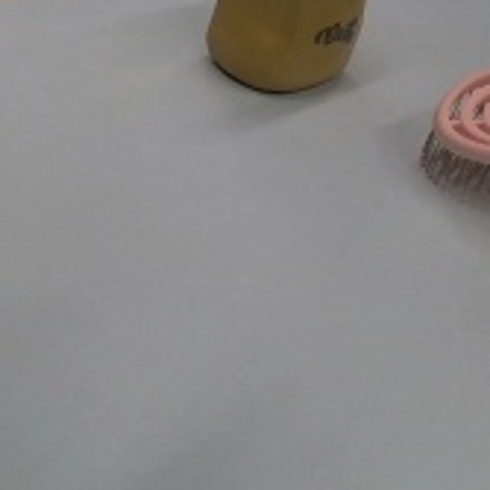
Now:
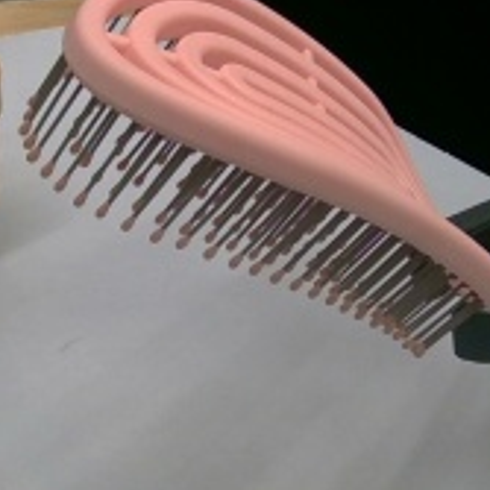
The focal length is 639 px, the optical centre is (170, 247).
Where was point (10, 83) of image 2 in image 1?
out of view
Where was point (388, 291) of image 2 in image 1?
moved
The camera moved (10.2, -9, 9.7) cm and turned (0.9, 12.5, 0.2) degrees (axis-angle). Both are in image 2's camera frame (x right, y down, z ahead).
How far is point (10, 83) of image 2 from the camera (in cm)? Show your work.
In image 1: out of view, so can't triangulate
Depth by eye ≈ 40.7 cm
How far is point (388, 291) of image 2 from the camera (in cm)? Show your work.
In image 1: it moved, so can't triangulate
Depth by eye ≈ 14.3 cm
